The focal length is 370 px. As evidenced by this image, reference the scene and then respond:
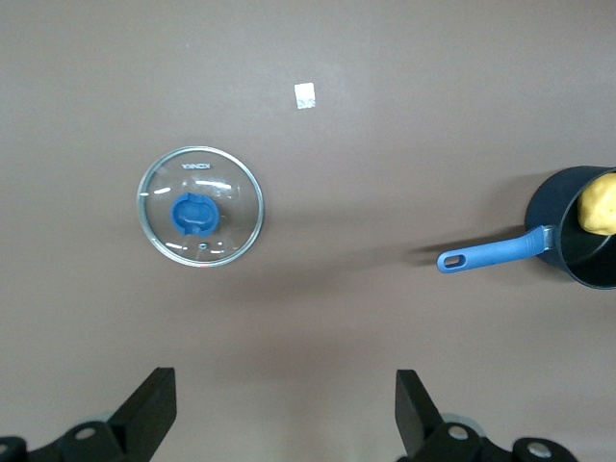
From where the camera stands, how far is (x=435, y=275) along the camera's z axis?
1.861ft

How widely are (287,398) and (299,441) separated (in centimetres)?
8.4

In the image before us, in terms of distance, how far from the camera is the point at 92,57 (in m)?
0.465

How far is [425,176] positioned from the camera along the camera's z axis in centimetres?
53.3

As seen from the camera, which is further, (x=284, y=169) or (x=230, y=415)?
(x=230, y=415)

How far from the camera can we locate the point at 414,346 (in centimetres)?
59.1

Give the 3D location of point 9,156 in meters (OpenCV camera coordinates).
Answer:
(-0.394, -0.103, 0.482)

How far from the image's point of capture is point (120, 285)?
532mm

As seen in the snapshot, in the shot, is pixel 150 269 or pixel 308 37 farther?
pixel 150 269

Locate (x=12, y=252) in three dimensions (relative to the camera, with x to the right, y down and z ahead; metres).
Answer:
(-0.412, 0.024, 0.510)

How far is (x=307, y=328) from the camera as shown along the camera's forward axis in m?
0.569

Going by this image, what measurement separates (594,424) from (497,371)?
222mm

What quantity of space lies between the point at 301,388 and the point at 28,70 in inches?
22.70

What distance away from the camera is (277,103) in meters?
0.495

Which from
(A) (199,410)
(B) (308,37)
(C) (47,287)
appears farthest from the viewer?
(A) (199,410)

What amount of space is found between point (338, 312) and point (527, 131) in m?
0.381

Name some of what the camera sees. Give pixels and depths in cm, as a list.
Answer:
- small white tag [304, 95]: 49.6 cm
- pot [577, 241]: 54.4 cm

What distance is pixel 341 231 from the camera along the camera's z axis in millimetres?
540
